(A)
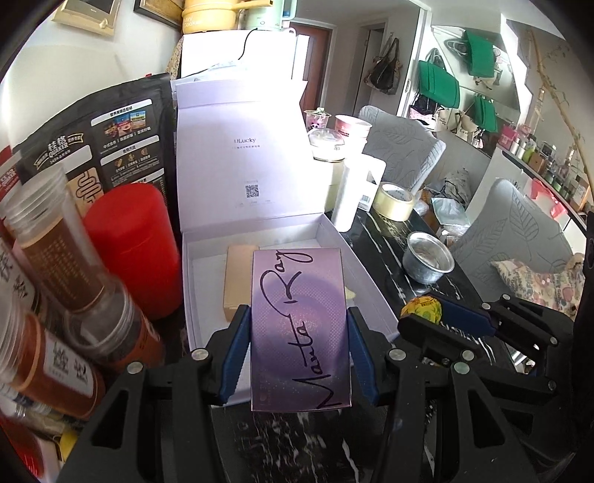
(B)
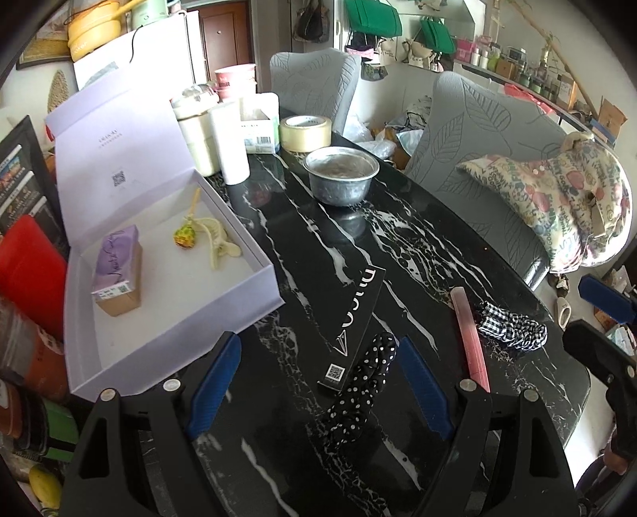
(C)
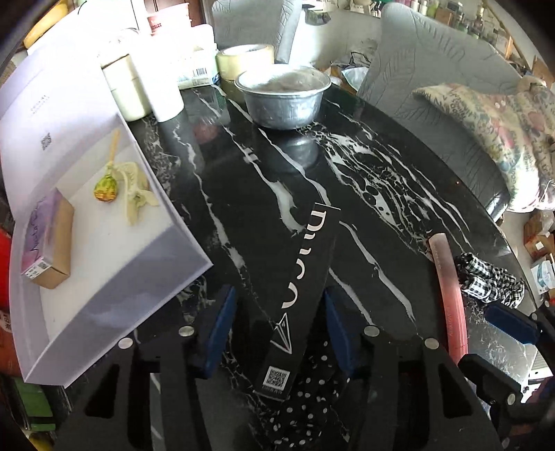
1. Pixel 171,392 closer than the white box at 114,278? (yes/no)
yes
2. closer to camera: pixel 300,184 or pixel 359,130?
pixel 300,184
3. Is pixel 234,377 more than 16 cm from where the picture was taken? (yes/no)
no
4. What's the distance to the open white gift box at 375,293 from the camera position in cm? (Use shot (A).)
27.0
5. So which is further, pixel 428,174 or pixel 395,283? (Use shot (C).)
pixel 428,174
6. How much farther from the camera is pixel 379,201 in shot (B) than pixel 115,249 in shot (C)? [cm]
17.7
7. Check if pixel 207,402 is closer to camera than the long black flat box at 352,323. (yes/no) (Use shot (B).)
yes
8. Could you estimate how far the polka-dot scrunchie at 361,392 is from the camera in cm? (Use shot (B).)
15.9
